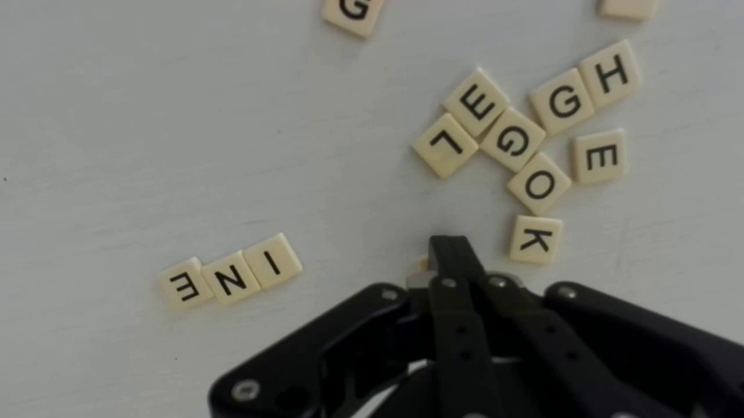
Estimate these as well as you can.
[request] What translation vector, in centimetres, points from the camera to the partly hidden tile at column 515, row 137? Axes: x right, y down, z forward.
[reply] 5.2, -2.8, 15.9
